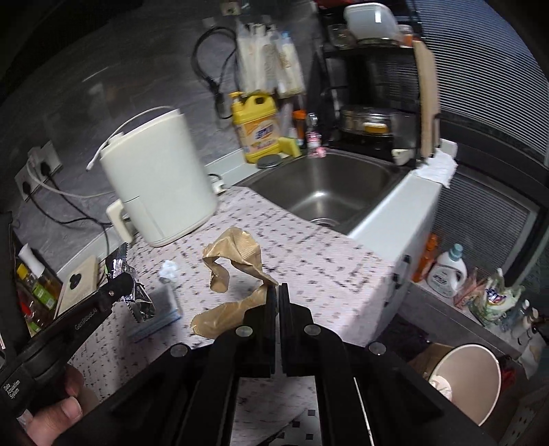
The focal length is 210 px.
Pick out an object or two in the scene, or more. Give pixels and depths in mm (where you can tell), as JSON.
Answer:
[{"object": "cream air fryer", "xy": [158, 182], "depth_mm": 349}, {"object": "small white paper ball", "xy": [169, 268], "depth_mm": 350}, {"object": "patterned counter mat", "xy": [309, 254], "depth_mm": 320}, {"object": "white bin", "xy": [467, 381]}, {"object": "cardboard box", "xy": [425, 357], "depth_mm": 497}, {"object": "steel sink", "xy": [329, 192], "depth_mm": 675}]

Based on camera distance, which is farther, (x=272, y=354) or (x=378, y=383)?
(x=272, y=354)

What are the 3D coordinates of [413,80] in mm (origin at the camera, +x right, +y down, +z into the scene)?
(483, -538, 459)

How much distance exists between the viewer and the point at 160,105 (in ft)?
1.499

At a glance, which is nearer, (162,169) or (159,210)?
(162,169)

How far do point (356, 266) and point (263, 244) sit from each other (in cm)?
16.1

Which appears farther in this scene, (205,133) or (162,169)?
(205,133)

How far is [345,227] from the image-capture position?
0.351m

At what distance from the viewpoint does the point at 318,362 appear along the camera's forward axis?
64 mm

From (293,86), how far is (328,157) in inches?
11.14

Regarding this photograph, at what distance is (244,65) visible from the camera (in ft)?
1.610

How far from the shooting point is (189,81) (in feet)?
1.541

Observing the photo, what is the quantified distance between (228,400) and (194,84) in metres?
0.704

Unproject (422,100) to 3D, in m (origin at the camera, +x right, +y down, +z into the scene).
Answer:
(0.337, -0.306, 0.314)

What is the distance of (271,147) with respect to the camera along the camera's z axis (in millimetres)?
661

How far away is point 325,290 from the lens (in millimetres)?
271

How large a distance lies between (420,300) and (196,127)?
115.9 cm

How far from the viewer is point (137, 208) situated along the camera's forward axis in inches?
14.05
